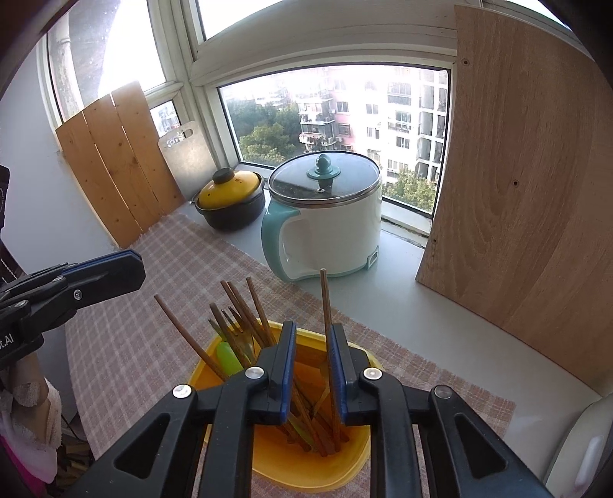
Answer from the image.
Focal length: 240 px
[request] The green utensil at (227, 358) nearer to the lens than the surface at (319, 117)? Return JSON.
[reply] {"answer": true}
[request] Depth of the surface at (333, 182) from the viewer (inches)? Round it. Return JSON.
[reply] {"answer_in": 12}
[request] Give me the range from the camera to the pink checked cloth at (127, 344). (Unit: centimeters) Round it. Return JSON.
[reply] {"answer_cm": 34}
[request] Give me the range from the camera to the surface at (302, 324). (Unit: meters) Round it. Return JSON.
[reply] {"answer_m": 0.34}
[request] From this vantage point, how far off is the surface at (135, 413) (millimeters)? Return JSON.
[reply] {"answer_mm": 251}
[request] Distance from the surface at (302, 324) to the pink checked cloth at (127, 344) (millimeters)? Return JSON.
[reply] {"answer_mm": 356}
